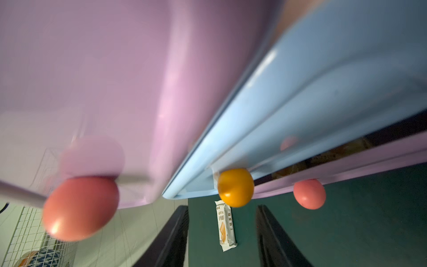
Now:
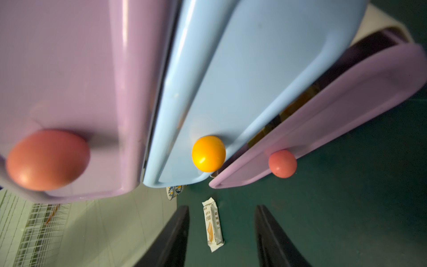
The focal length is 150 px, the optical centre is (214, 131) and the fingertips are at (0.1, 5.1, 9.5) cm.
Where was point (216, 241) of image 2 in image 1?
[228, 242]
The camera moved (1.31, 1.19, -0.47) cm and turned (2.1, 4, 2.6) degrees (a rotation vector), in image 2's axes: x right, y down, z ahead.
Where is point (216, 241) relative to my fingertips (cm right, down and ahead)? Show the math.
Match in image 1: (228, 242)
Lens distortion: small
With the camera's turn undone = (228, 242) rotated by (-2.1, -4, -2.6) degrees = (223, 250)
Shift in y = 250 - 241 = 9 px, too small to triangulate
Depth by eye ~ 27.5 cm
Right of the camera ~ 0.3 cm
Down from the camera ~ 18.8 cm
Offset = (right, down, depth) - fingertips = (0.3, 18.8, 27.5) - (0.1, 5.1, 9.5) = (0.2, 13.7, 18.0) cm
Is that point where the fingertips would close? no
